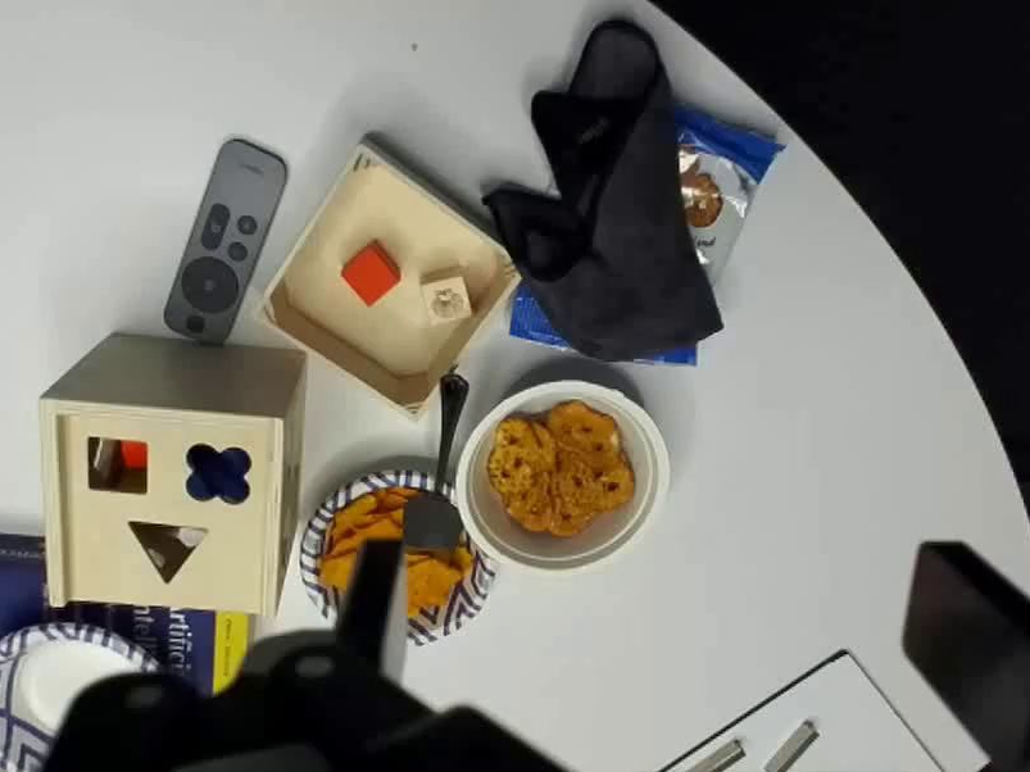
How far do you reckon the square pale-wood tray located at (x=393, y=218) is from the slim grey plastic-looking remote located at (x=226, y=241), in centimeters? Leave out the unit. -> 11.5
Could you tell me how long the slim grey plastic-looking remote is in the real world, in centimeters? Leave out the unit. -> 14.1
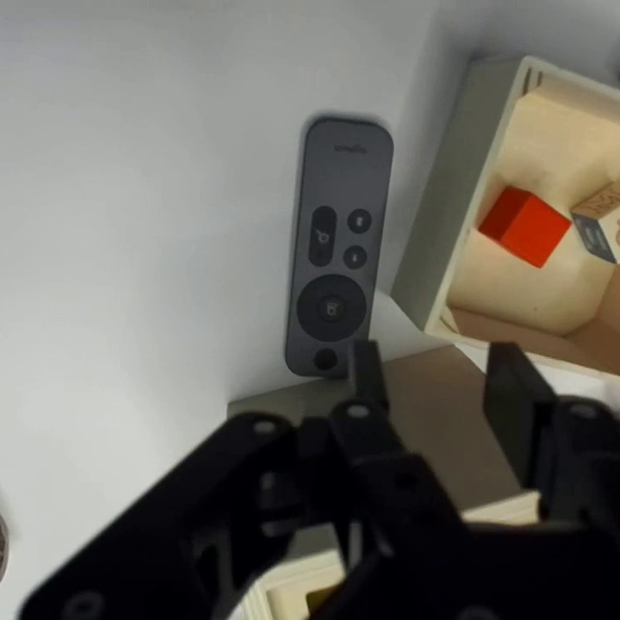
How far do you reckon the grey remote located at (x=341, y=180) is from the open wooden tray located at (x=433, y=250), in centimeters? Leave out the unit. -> 6.1
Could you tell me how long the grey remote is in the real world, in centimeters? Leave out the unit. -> 14.3
